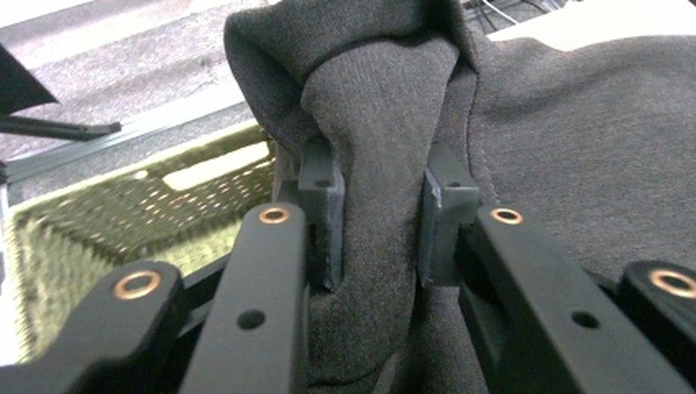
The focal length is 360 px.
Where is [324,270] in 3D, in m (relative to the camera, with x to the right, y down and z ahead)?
(-0.006, 0.018, 0.088)

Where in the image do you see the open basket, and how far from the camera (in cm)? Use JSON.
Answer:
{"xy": [123, 214], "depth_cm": 27.5}

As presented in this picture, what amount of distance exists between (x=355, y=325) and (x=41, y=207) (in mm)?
250

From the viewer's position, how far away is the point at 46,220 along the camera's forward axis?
9.42 inches

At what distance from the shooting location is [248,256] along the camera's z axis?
66 millimetres

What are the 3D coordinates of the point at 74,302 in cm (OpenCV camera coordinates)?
(-18.5, 7.1, 23.8)

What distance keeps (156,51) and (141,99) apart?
239 mm

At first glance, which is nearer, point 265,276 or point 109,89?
point 265,276

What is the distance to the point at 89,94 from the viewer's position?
4.185 ft

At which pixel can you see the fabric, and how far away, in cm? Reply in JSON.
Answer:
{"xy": [386, 164], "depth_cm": 9.2}

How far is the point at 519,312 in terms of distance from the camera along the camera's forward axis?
0.060 meters

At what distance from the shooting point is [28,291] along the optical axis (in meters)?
0.207

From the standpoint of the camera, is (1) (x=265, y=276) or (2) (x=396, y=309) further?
(2) (x=396, y=309)

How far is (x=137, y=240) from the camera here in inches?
12.22

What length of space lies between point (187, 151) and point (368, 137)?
20.4 cm

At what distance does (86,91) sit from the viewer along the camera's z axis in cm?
128.1

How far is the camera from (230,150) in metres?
0.265

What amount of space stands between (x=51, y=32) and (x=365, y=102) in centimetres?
187.8
